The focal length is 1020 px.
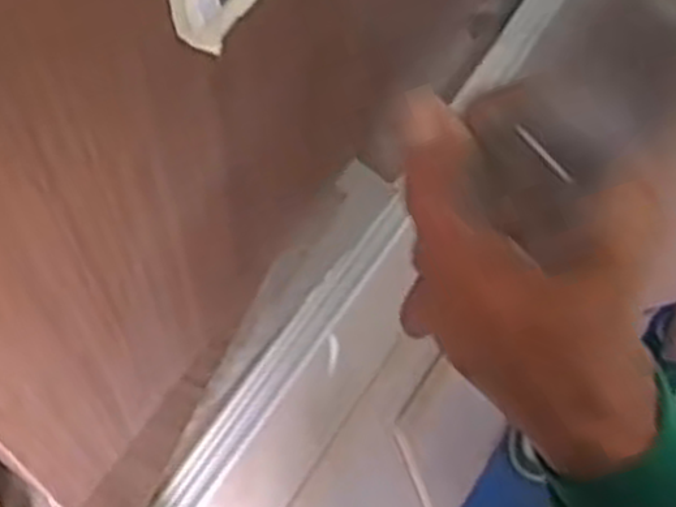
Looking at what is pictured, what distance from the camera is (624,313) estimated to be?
0.35 metres

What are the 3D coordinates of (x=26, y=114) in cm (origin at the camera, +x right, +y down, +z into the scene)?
(-16.3, -7.3, 52.1)

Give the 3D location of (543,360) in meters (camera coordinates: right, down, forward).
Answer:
(0.070, 0.037, 0.358)

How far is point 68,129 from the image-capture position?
1.841 ft

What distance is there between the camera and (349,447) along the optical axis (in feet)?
4.47

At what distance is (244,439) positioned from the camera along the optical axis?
111.6 centimetres

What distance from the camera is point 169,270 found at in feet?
2.64

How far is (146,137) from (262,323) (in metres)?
0.41

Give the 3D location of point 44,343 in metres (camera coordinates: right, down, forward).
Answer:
(-0.200, 0.061, 0.678)

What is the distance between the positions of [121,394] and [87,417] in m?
0.04

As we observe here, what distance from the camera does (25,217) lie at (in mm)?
571

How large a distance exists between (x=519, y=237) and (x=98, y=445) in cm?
63.5

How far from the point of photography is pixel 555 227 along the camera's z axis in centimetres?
32.6

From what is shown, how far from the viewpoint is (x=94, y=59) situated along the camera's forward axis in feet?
1.81

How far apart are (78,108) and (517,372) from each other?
12.30 inches

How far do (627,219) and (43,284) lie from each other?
420 mm

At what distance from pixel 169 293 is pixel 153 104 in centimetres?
23.9

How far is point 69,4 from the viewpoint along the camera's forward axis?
0.51 meters
